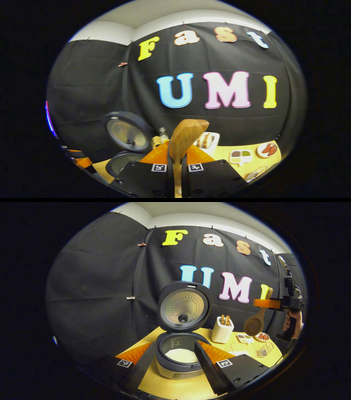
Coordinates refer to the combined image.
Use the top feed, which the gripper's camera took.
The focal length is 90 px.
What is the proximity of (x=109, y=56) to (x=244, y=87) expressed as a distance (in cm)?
135.4

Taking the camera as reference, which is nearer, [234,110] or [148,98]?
[234,110]

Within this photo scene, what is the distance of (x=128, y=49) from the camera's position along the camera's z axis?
0.90 meters

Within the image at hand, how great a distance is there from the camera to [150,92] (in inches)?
31.50

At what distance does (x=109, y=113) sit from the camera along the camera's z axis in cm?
26.2

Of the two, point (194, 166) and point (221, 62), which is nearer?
point (194, 166)

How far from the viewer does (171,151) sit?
90mm

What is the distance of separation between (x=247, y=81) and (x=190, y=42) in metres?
0.60

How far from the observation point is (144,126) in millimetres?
280

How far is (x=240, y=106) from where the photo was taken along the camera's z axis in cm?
52.2

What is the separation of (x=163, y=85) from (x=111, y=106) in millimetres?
611

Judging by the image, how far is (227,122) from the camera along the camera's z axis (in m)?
0.57

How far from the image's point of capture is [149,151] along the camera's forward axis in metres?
0.32

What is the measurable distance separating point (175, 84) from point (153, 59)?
1.280ft

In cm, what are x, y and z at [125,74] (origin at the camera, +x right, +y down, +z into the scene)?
(-61.8, -37.3, 89.6)

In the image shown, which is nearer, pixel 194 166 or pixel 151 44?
pixel 194 166

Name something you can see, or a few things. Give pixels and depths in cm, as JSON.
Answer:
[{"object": "cooker lid", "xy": [127, 135], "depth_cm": 31.0}, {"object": "spoon", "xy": [186, 137], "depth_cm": 8.6}, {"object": "small bottle", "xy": [163, 135], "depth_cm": 60.2}]

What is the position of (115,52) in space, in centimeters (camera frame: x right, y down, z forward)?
(-74.8, -67.5, 72.1)
